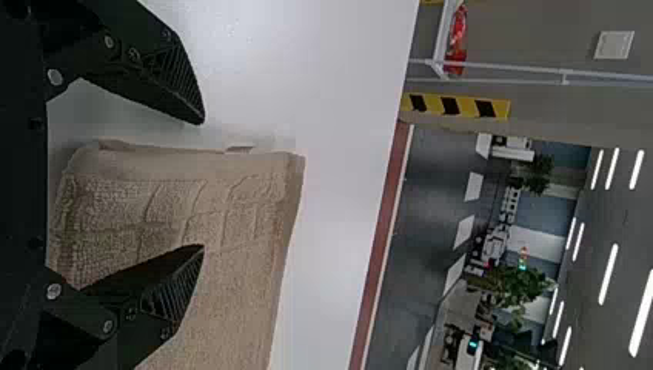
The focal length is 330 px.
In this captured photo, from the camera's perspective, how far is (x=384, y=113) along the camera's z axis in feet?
1.338

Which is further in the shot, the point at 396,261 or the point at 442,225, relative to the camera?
the point at 442,225

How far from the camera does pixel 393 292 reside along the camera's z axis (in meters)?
3.589

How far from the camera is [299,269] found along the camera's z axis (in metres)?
0.320

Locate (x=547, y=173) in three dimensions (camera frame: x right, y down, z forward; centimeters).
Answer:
(783.4, -36.3, 1173.9)

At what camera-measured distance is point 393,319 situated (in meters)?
3.817

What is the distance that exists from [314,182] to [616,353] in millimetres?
7242

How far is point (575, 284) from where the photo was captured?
9115mm

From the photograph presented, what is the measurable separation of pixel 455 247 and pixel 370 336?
360.7cm

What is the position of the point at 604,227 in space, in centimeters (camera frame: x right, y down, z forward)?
(638.4, 100.5, 758.5)

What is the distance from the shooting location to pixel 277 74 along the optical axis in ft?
0.806

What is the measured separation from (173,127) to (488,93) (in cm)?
190.0

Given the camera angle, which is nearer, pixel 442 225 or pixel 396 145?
pixel 396 145

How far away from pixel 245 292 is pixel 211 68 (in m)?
0.161

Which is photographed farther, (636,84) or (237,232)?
(636,84)

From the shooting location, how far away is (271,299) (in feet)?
0.911

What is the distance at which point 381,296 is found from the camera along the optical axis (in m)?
3.301

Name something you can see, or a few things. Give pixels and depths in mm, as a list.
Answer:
- towel [237,232]: 234 mm
